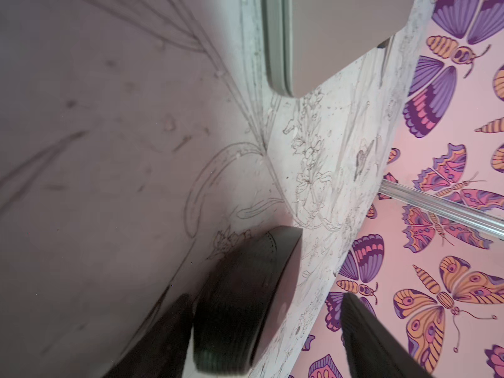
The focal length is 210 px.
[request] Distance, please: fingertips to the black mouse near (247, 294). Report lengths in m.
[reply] My estimate: 0.012 m.
